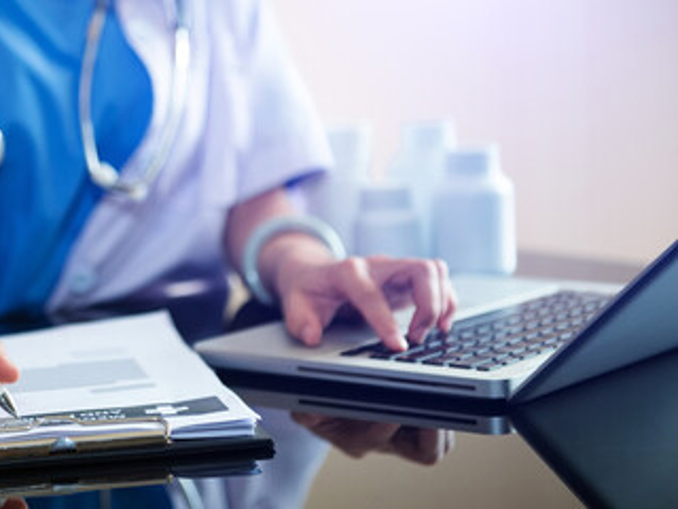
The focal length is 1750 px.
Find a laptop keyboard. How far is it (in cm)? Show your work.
Position in the image: (501, 334)
Opposite edges: (344, 355), (609, 300)
Size in pixels = √((609 - 344)² + (355 - 300)²) = 271 px
Physical size ≈ 17.1 cm
Distance from the camera = focal length · physical size / size in pixels = 1750 · 17.1 / 271 = 110.4 cm
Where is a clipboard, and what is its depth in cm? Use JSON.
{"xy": [64, 450], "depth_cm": 89.2}
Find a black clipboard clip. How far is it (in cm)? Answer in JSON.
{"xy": [58, 444], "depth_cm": 88.7}
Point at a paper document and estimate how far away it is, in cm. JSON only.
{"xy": [77, 393], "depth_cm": 98.6}
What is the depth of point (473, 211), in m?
1.372
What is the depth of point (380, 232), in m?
1.390
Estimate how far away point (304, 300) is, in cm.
116.1
